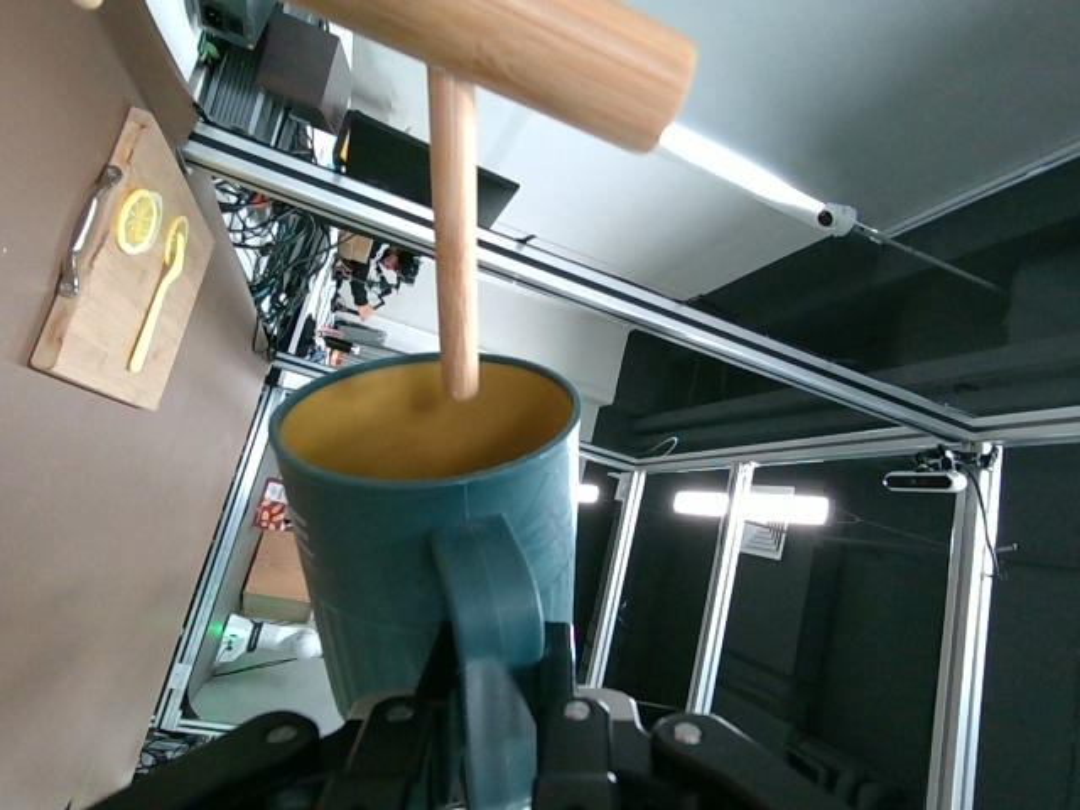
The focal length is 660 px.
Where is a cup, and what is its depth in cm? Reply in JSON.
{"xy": [361, 515], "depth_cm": 14.0}
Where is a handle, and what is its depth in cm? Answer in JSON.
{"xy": [451, 97], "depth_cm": 12.9}
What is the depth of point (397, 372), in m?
0.197
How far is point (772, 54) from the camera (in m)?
2.756
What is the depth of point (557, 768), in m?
0.095
